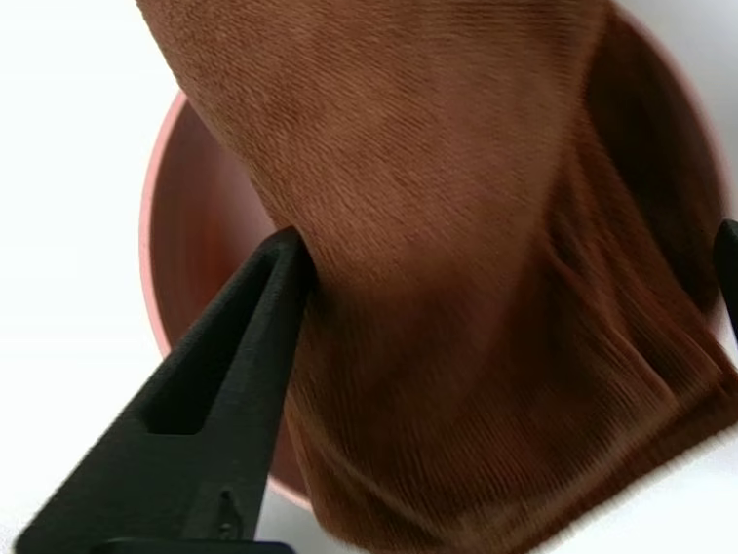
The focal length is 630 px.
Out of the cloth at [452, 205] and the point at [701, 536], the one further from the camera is the point at [701, 536].
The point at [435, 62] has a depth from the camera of 11 centimeters.
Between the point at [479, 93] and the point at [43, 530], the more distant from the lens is the point at [479, 93].
